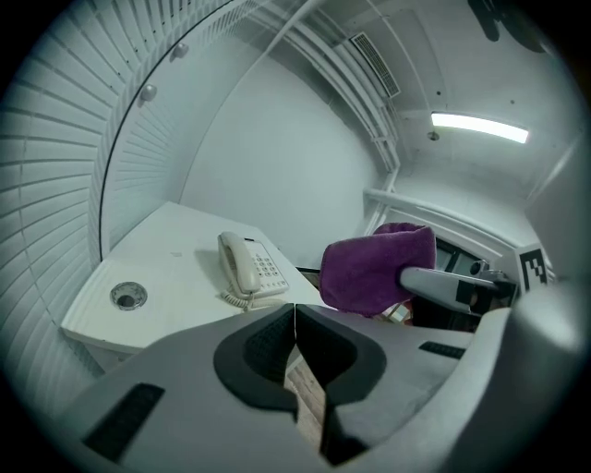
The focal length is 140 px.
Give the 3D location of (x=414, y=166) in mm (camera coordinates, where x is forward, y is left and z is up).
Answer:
(2167, -2328, 1393)

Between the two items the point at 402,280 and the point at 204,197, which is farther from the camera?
the point at 204,197

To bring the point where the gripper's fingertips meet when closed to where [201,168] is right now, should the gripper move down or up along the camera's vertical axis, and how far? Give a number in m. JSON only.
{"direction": "up", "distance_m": 0.648}

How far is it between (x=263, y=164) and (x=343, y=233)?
1884mm

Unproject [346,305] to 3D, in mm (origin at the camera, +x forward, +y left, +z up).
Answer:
(140, -53, -77)

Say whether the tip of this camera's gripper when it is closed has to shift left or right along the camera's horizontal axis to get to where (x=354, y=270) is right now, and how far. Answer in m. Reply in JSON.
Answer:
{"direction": "right", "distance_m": 0.048}

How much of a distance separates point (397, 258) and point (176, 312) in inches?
12.71

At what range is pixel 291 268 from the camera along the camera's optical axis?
0.585 meters

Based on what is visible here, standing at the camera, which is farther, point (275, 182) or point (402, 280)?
point (275, 182)

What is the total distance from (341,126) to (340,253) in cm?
235.0

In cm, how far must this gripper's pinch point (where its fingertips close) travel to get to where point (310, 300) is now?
33.1

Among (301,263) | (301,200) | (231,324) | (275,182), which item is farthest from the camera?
(301,263)

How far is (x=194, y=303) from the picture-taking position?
210mm

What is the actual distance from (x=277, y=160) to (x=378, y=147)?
185.2 centimetres

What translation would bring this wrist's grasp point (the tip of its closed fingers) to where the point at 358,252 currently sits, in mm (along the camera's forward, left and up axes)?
(24, -53, 36)

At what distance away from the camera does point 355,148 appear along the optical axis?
1998mm

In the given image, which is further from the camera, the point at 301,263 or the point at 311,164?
the point at 301,263

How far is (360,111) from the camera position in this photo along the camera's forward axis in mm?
1455

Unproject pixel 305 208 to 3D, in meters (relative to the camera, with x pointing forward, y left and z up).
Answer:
(1.918, -0.094, 0.382)

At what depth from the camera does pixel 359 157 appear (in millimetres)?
2113

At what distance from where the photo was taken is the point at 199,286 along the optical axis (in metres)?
0.253

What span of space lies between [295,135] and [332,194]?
1.023 meters

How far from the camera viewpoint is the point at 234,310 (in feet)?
0.799

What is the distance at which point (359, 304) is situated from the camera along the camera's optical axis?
13.7cm

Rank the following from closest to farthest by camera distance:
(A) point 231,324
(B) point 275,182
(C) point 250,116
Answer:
1. (A) point 231,324
2. (C) point 250,116
3. (B) point 275,182

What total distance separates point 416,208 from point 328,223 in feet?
5.005

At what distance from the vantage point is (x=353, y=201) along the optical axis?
241.2 centimetres
